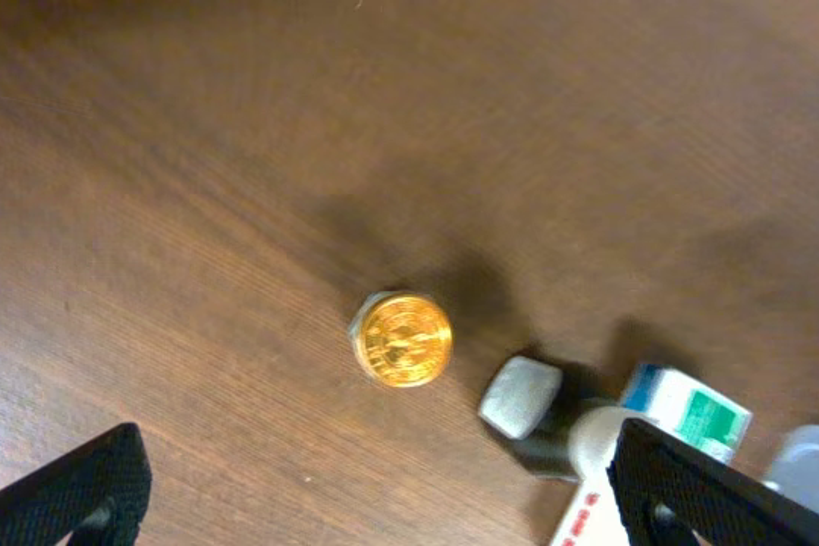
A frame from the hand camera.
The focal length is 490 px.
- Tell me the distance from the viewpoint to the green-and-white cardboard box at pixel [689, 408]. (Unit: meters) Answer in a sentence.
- The estimated depth of the green-and-white cardboard box at pixel [689, 408] from the camera is 0.247 m.
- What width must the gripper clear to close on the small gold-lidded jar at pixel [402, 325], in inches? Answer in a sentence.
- The real width of the small gold-lidded jar at pixel [402, 325] is roughly 1.7 in.
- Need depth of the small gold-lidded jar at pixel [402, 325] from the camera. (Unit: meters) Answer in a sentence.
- The distance from the camera to the small gold-lidded jar at pixel [402, 325] is 0.209 m.
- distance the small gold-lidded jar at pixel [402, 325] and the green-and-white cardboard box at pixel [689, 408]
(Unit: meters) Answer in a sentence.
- The green-and-white cardboard box at pixel [689, 408] lies at a distance from the small gold-lidded jar at pixel [402, 325] of about 0.158 m.
